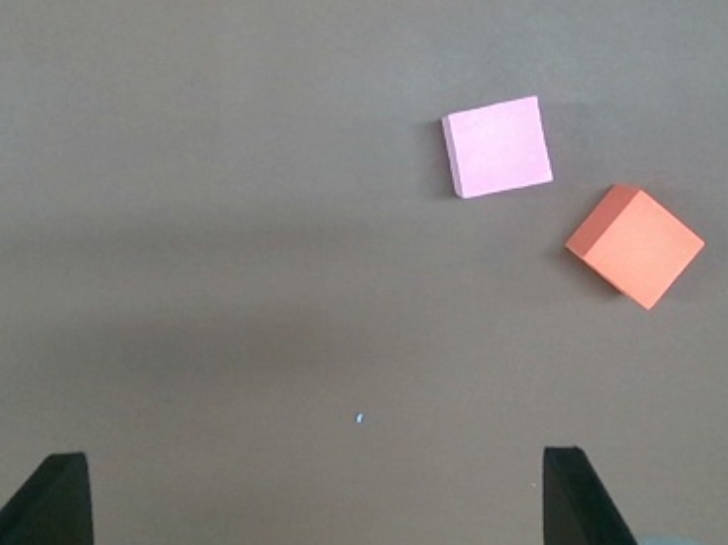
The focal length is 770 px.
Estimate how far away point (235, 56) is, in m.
0.59
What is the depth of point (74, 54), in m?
0.59
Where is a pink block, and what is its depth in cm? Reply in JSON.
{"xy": [496, 149], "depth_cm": 53.1}
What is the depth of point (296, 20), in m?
0.59
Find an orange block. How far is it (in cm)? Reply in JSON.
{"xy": [629, 238], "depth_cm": 53.0}
